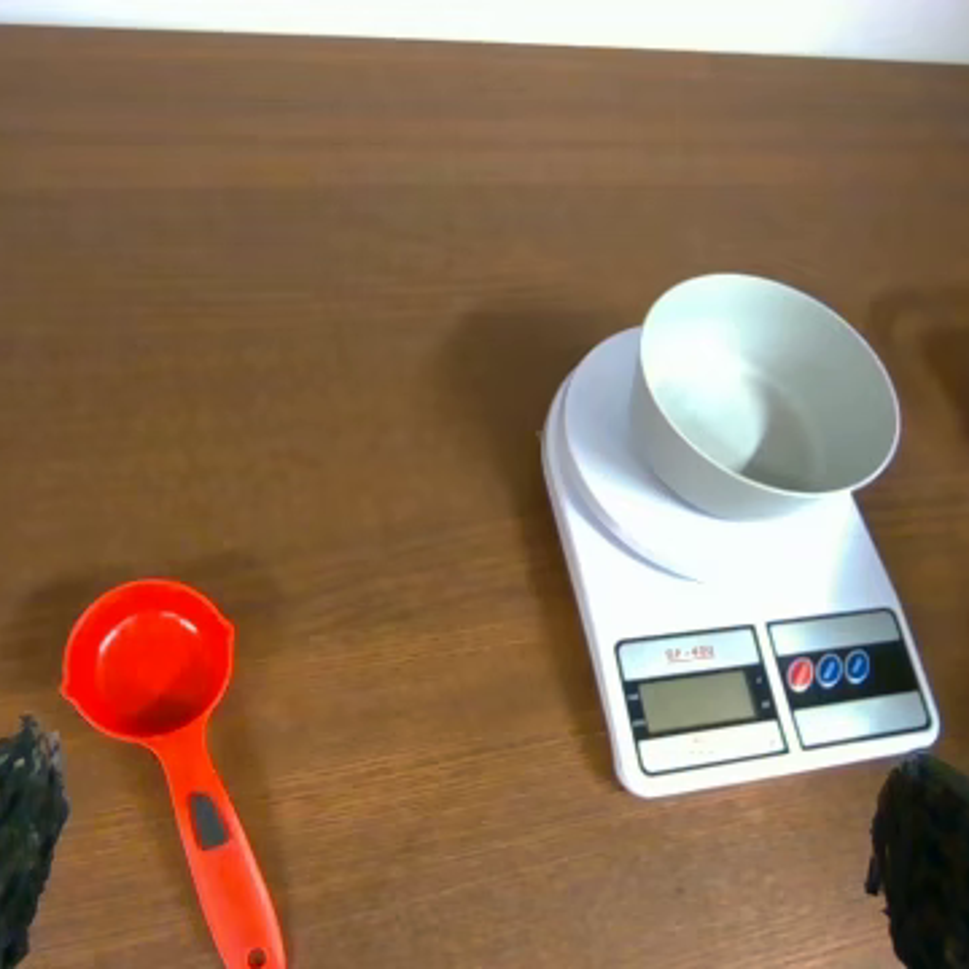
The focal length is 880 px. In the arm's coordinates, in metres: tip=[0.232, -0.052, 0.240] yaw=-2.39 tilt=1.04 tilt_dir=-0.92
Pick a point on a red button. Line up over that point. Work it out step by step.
Red button: pixel (800, 671)
Going straight down, the gripper lands at: (347, 968)
Error right in the picture ≈ 0.186 m
Error up in the picture ≈ 0.118 m
Picture right, in the arm's axes = (cos(yaw), sin(yaw)) = (cos(-2.39), sin(-2.39)) = (-0.731, -0.683)
Picture up, in the arm's axes = (-sin(yaw), cos(yaw)) = (0.683, -0.731)
Move = error right · picture right + error up · picture up = 0.186 · (-0.731, -0.683) + 0.118 · (0.683, -0.731) = (-0.055, -0.213) m
Goal = tip + move = (0.232, -0.052) + (-0.055, -0.213) = (0.177, -0.265) m
Distance to move = √((-0.055)² + (-0.213)²) = 0.220 m
Lined up already (within 0.02 m)? 0.220 ≥ 0.02, so no
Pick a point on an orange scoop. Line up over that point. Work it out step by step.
Orange scoop: pixel (149, 641)
Going straight down, the gripper lands at: (347, 968)
Error right in the picture ≈ -0.087 m
Error up in the picture ≈ 0.107 m
Picture right, in the arm's axes = (cos(yaw), sin(yaw)) = (cos(-2.39), sin(-2.39)) = (-0.731, -0.683)
Picture up, in the arm's axes = (-sin(yaw), cos(yaw)) = (0.683, -0.731)
Move = error right · picture right + error up · picture up = -0.087 · (-0.731, -0.683) + 0.107 · (0.683, -0.731) = (0.137, -0.019) m
Goal = tip + move = (0.232, -0.052) + (0.137, -0.019) = (0.369, -0.071) m
Distance to move = √(0.137² + (-0.019)²) = 0.138 m
Lined up already (within 0.02 m)? 0.138 ≥ 0.02, so no
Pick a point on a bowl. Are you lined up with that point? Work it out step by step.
Bowl: pixel (765, 407)
Going straight down, the gripper lands at: (347, 968)
Error right in the picture ≈ 0.177 m
Error up in the picture ≈ 0.242 m
Picture right, in the arm's axes = (cos(yaw), sin(yaw)) = (cos(-2.39), sin(-2.39)) = (-0.731, -0.683)
Picture up, in the arm's axes = (-sin(yaw), cos(yaw)) = (0.683, -0.731)
Move = error right · picture right + error up · picture up = 0.177 · (-0.731, -0.683) + 0.242 · (0.683, -0.731) = (0.036, -0.298) m
Goal = tip + move = (0.232, -0.052) + (0.036, -0.298) = (0.268, -0.350) m
Distance to move = √(0.036² + (-0.298)²) = 0.300 m
Lined up (within 0.02 m)? 0.300 ≥ 0.02, so no
